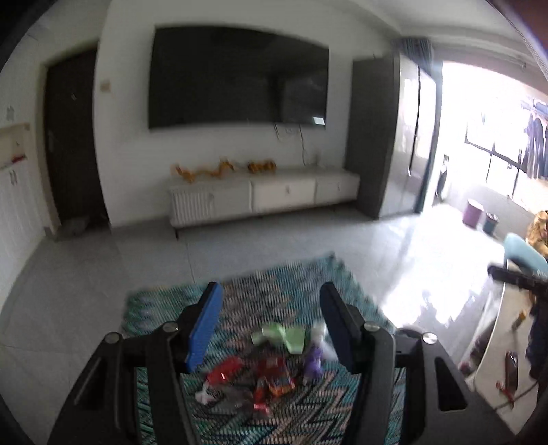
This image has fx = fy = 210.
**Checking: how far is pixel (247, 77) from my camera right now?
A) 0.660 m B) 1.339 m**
B

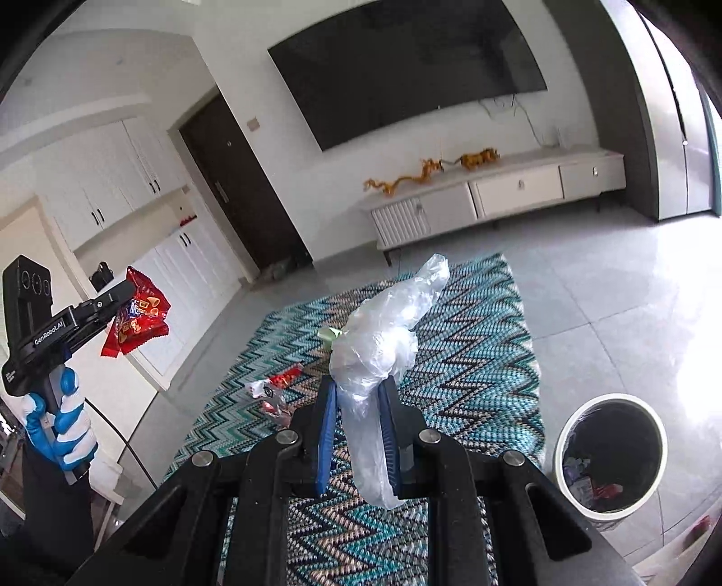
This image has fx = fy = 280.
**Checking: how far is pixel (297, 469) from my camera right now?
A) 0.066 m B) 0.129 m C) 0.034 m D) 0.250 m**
A

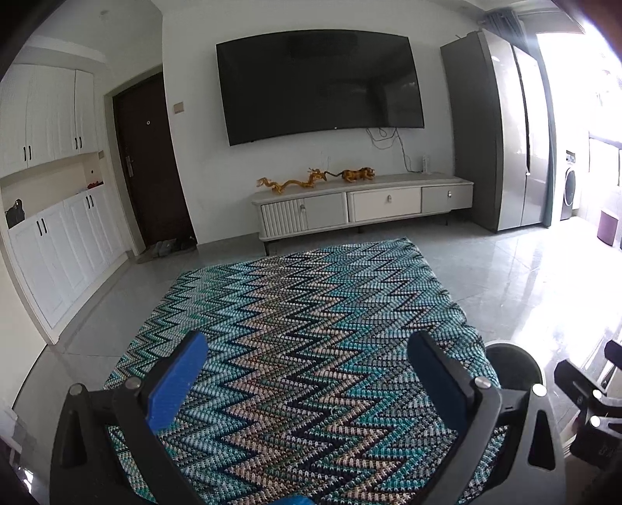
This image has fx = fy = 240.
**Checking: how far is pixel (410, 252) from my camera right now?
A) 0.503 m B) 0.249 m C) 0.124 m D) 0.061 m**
A

